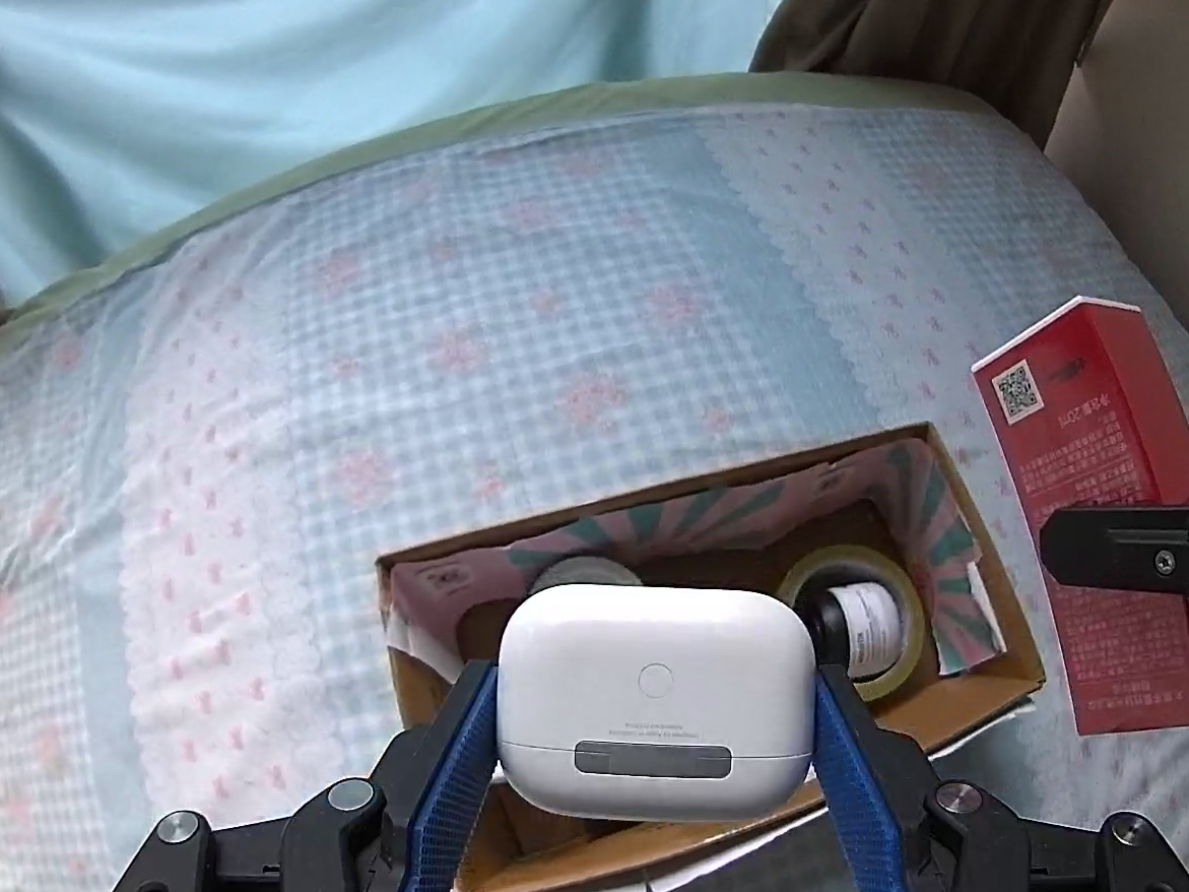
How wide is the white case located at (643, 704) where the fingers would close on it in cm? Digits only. 5.6
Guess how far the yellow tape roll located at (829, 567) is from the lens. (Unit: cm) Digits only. 35.7
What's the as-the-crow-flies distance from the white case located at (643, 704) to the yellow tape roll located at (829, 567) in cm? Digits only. 27.5
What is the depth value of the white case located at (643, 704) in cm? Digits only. 10.2
